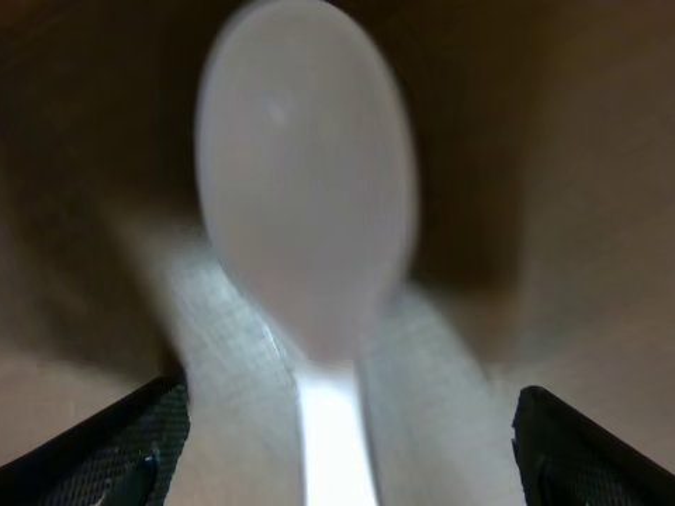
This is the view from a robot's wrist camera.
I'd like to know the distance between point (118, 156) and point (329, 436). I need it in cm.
7.7 cm
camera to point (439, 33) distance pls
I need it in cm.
7.0 cm
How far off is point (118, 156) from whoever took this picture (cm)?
7.6 cm
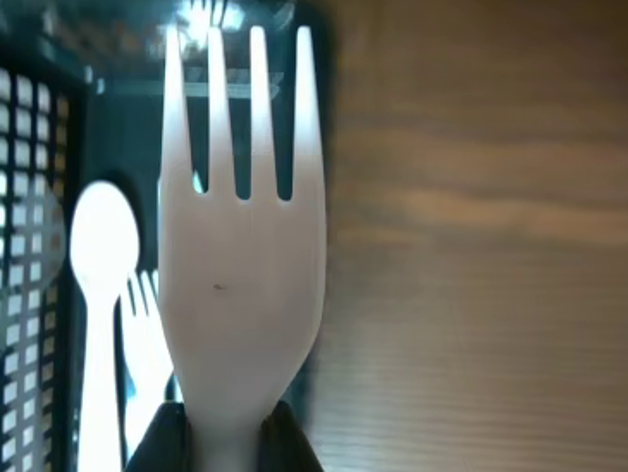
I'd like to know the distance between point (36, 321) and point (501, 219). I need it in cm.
21.2 cm
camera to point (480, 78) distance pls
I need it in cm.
26.3 cm
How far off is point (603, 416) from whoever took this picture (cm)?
27.2 cm
